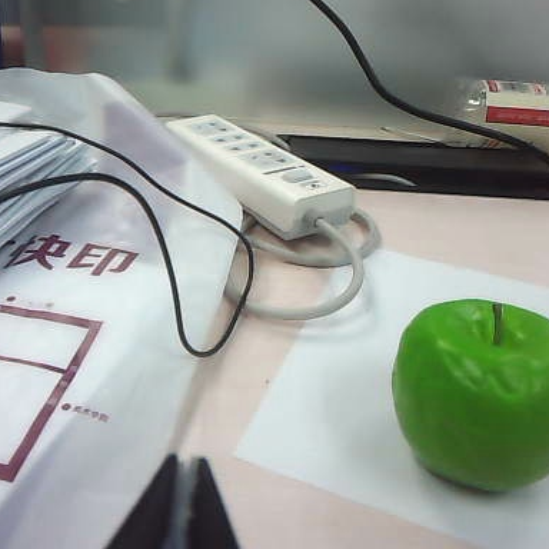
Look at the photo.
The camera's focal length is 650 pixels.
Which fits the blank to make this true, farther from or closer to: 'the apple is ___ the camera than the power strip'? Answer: closer to
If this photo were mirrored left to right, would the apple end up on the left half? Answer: yes
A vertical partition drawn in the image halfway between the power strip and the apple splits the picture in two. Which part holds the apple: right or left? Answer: right
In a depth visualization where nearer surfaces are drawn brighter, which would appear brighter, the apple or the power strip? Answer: the apple
